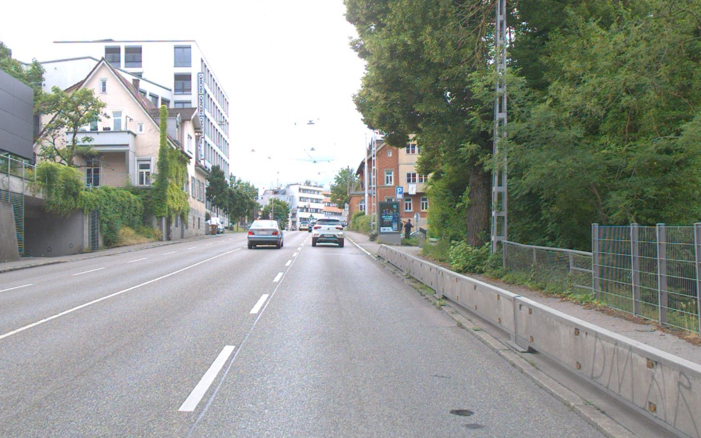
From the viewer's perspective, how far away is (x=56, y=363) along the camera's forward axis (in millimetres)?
7800

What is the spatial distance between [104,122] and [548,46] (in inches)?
1810

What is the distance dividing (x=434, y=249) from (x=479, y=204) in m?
8.90

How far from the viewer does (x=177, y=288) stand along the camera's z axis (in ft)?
52.0

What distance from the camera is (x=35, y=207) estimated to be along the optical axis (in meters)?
39.2

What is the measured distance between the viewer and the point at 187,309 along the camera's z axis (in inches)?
485

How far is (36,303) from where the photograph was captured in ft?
44.4

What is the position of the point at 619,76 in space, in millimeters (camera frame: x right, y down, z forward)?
(5160, -2589, 14255)

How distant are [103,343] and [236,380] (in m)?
2.72

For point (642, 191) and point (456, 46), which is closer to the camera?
point (642, 191)

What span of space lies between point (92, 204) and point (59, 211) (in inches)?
68.7

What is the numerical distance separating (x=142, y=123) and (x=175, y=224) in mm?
8042

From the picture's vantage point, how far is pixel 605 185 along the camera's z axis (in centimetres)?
1539

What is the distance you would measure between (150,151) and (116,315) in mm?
48615

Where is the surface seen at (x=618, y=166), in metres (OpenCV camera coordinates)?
(5.88, -1.09, 16.35)

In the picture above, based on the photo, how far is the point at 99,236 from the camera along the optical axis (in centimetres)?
4285

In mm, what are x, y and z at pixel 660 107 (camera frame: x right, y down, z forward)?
(6430, -2196, 15456)

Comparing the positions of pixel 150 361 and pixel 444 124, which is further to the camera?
pixel 444 124

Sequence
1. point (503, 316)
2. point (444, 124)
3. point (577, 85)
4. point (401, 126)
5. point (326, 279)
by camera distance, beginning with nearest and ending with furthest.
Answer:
1. point (503, 316)
2. point (577, 85)
3. point (326, 279)
4. point (401, 126)
5. point (444, 124)

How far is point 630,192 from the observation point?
1474 centimetres

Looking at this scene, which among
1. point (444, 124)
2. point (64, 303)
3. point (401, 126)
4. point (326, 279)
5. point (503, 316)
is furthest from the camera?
point (444, 124)

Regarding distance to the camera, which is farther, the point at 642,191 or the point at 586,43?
the point at 586,43

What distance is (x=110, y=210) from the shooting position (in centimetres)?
4421
